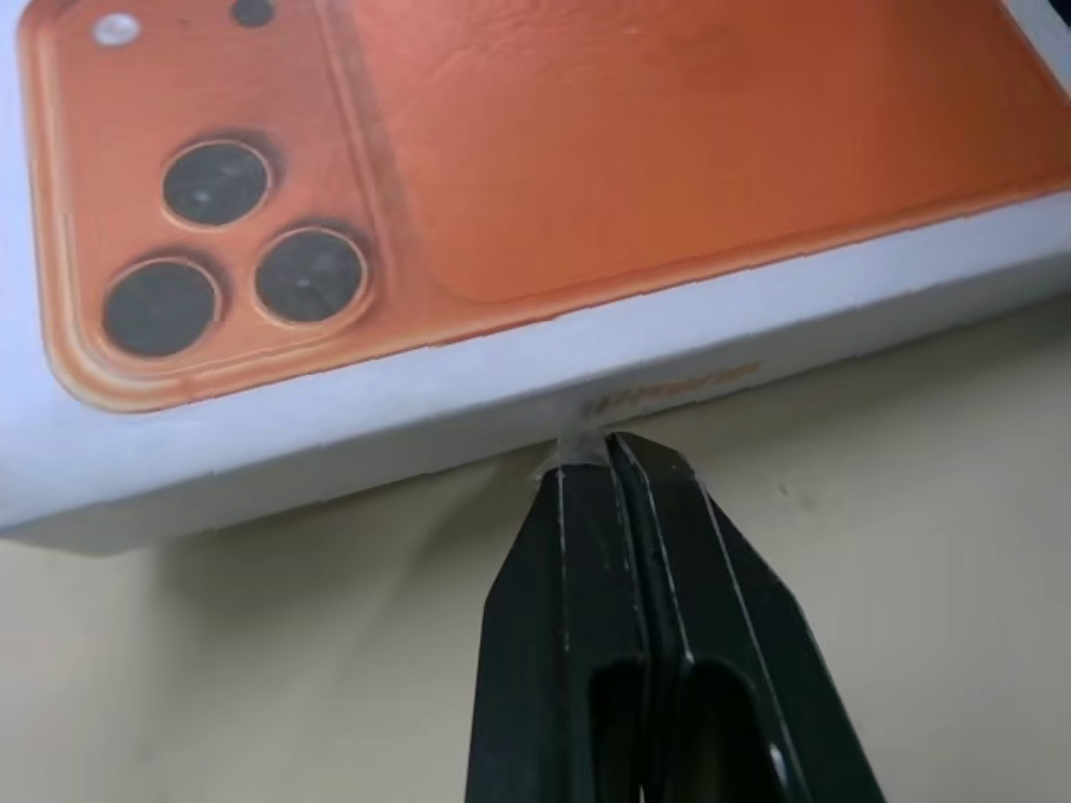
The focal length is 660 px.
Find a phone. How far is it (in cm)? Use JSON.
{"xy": [288, 188], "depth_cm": 8.6}
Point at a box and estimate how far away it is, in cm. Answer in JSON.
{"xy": [337, 246], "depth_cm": 8.4}
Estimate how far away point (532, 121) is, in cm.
9.1
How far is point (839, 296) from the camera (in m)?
0.085
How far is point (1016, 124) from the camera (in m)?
0.096
